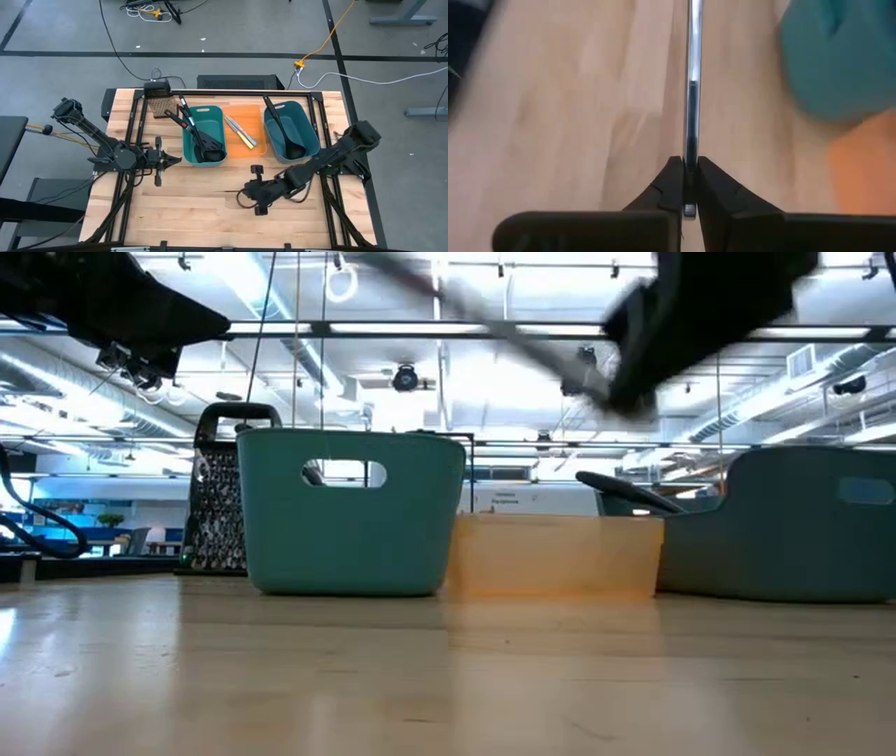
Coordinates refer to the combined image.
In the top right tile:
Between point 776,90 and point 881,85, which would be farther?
point 776,90

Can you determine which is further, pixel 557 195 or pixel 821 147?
pixel 821 147

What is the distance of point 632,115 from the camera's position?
0.221 metres

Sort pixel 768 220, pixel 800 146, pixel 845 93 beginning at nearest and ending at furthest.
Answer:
pixel 768 220
pixel 845 93
pixel 800 146

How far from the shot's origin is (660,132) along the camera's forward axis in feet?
0.719

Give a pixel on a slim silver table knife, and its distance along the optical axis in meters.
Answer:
(692, 77), 0.097 meters

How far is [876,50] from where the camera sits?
163mm

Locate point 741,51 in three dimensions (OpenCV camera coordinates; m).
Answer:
(0.083, -0.089, 0.264)

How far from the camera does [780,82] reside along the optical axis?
25.5cm

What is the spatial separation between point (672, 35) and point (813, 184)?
21.6 centimetres

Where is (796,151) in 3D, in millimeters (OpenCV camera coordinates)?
(128, 24, 229)

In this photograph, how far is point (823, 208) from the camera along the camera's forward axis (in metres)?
0.213

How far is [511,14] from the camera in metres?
0.243

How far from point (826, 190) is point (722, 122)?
12.0cm

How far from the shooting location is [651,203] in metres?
0.062

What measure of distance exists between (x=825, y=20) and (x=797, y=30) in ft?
0.124

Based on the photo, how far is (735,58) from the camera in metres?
0.259

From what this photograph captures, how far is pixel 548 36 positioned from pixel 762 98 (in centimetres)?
23.9
